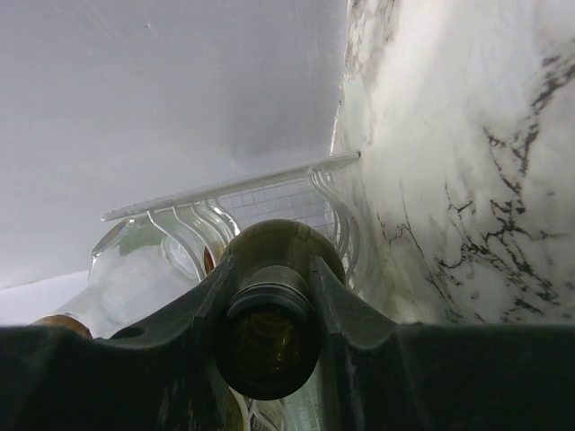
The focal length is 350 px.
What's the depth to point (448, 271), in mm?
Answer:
around 95 mm
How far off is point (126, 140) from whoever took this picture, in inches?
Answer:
around 11.1 in
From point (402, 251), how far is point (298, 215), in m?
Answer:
around 0.246 m
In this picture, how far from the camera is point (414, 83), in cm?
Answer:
around 9.0 cm
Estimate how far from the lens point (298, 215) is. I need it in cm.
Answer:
around 38.7 cm
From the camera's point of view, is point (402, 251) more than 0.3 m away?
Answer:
nope
